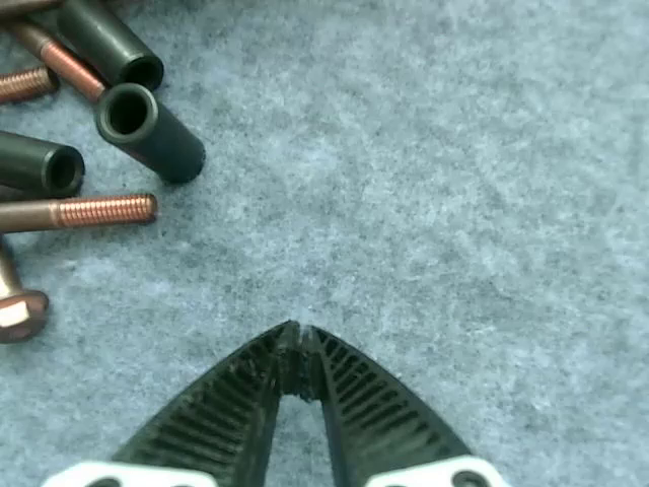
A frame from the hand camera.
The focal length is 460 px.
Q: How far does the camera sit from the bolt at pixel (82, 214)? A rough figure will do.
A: 6 inches
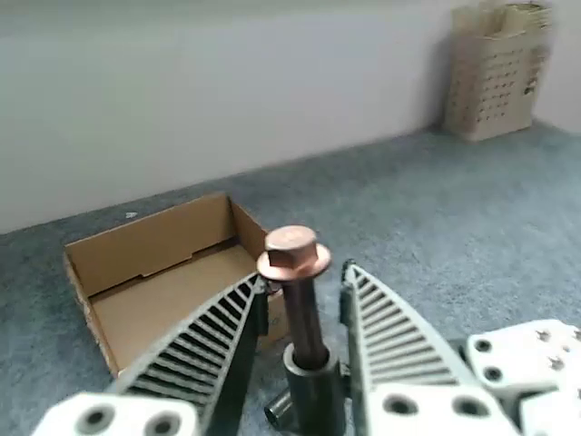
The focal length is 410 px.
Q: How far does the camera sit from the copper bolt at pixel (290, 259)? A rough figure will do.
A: 4 inches
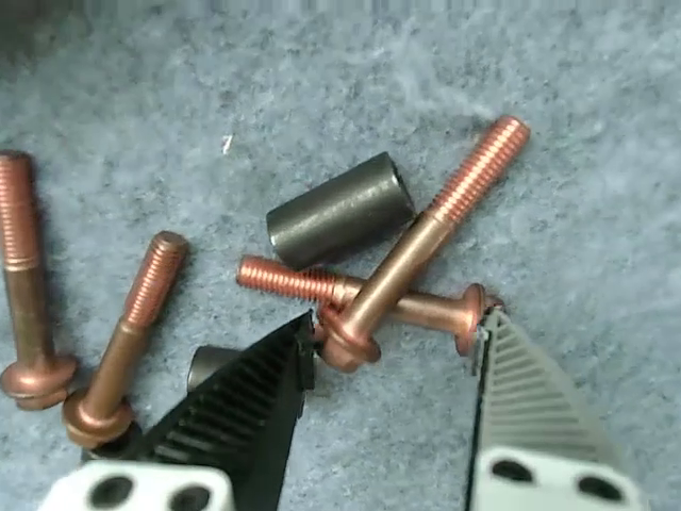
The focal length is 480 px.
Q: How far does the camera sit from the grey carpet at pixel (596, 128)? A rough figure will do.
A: 5 inches
